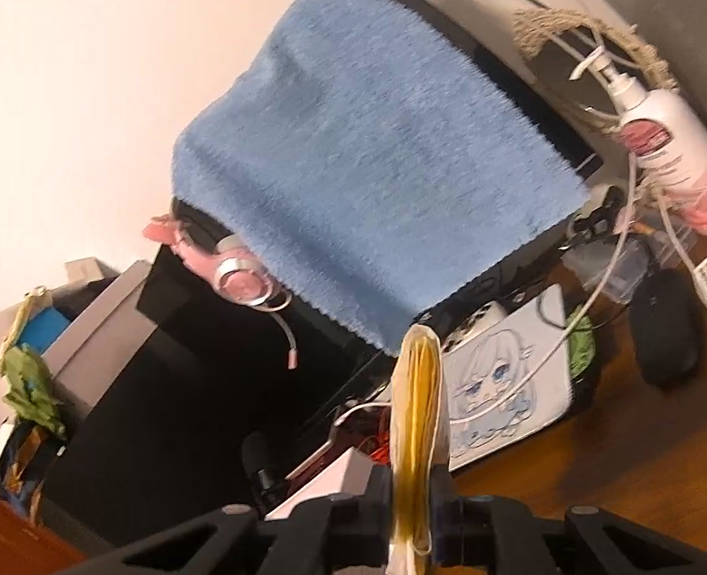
Of the blue towel at (374,170) and the black mouse at (663,329), which lies nearer to the camera?

The black mouse

depth of the wooden desk at (667,476) relative to the shopping bag at (418,413), how much more
Measure in centimeters.

Around 13 centimeters

The pump bottle at (679,157) or the pink headset at (240,278): which one is nearer the camera?

The pump bottle

The spot at pixel (316,469) vs the spot at pixel (705,526), which is nearer the lens?

The spot at pixel (705,526)

What's the z-distance of the spot at pixel (456,66) from the camera in centimeters?

Around 44 centimeters

Need to know how much deeper the spot at pixel (138,436) is than the spot at pixel (73,462). Measure in centimeters.

Around 8 centimeters

